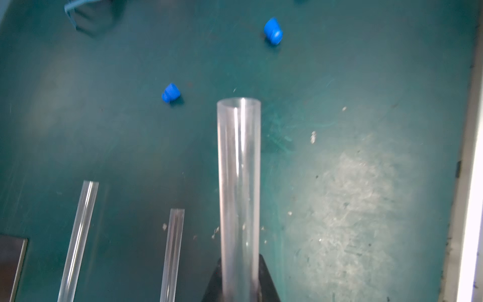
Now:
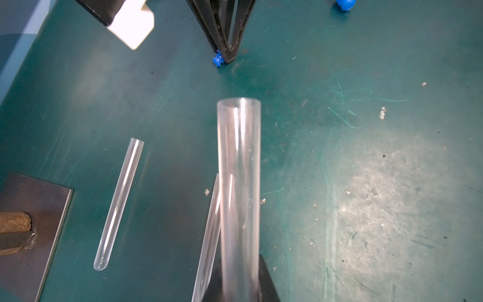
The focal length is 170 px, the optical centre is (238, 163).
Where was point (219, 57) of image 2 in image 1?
[167, 92]
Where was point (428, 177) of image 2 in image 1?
[353, 192]
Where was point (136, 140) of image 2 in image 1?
[90, 182]
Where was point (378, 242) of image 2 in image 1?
[317, 256]
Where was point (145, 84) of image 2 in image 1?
[96, 122]
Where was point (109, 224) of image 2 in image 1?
[68, 269]
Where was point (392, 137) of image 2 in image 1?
[322, 159]
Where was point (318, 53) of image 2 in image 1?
[256, 84]
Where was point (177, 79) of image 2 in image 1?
[127, 115]
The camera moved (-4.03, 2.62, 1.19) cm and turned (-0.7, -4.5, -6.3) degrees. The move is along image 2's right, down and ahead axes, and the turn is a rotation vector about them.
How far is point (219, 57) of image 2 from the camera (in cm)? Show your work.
Match in image 1: (167, 92)
Lens distortion: small, but non-square pixels can throw off triangulation
Depth ≈ 20.1 cm
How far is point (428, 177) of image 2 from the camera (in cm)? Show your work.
Match in image 1: (353, 192)
Lens distortion: small
With the camera's turn undone = (353, 192) rotated by (0.7, 4.5, 6.3) degrees = (369, 205)
Disparity in x = 369 - 428 = -59 px
Pixels from centre = 369 - 238 = 131 px
Depth = (focal length * move right - pixels from centre * move ahead) / disparity = (170 * (-4.03) - 131 * 1.19) / (-59) = (-685.1 - 155.89) / (-59) = -840.99 / (-59) = 14.3 cm
